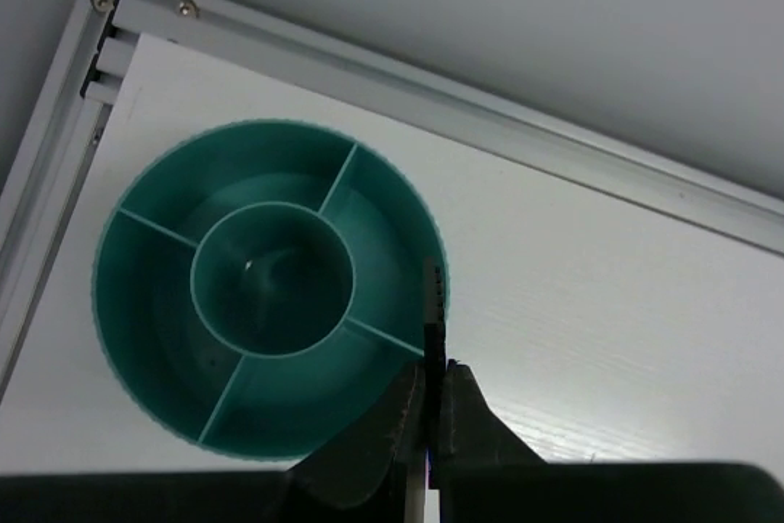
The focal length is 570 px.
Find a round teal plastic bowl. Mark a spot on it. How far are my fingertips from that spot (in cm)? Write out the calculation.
Where the fingertips would meet: at (437, 373), depth ≈ 14.9 cm
Round teal plastic bowl: at (262, 257), depth ≈ 30.7 cm
Ahead = object depth - fingertip depth = 30.7 - 14.9 = 15.8 cm
Right of the fingertips ≈ -10.2 cm
Down from the fingertips ≈ -4.3 cm
Straight-line distance = √(ahead² + right² + down²) = √(15.8² + (-10.2)² + (-4.3)²) = 19.3 cm
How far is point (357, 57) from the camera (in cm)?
37.3
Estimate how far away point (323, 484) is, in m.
0.07
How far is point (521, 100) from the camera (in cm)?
40.9
